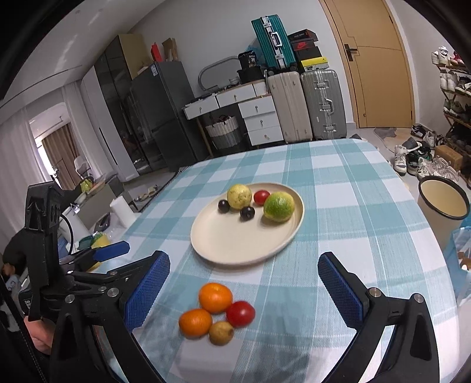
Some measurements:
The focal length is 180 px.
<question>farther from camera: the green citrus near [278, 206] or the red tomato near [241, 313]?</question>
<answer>the green citrus</answer>
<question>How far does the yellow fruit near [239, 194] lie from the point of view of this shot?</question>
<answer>33 cm</answer>
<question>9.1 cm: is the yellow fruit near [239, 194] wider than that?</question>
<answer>no</answer>
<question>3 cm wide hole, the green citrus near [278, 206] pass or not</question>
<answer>no</answer>
